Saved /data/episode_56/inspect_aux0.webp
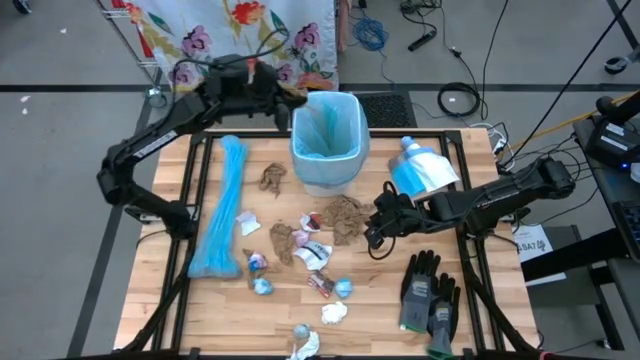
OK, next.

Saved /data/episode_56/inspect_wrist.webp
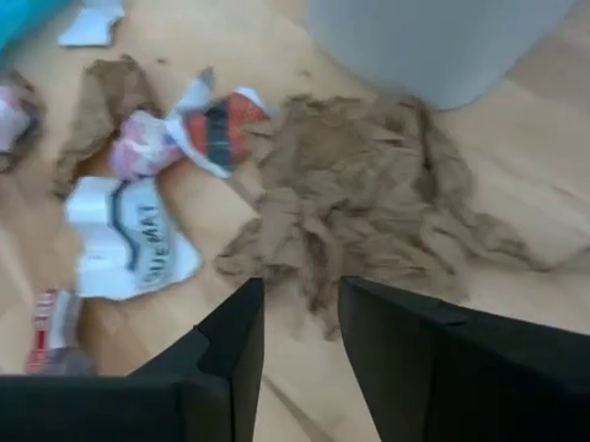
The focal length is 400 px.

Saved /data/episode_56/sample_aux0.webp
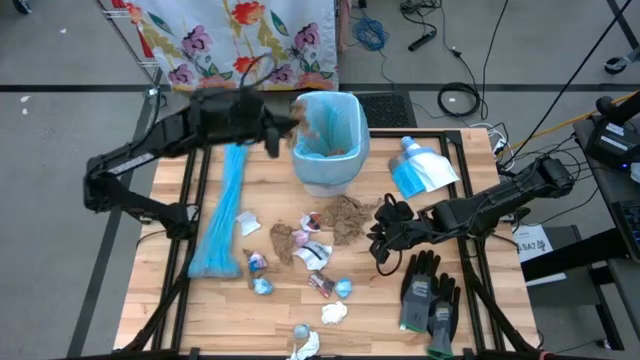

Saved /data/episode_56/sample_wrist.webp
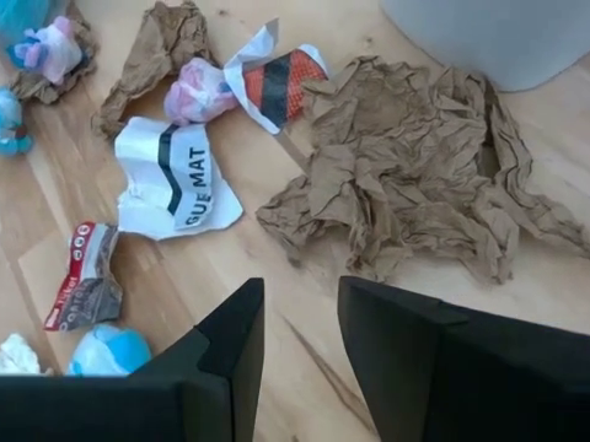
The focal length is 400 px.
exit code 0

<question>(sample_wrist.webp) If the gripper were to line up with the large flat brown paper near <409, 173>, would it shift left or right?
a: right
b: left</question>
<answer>a: right</answer>
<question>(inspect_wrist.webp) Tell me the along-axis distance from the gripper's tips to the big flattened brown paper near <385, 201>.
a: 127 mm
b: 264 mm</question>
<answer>a: 127 mm</answer>
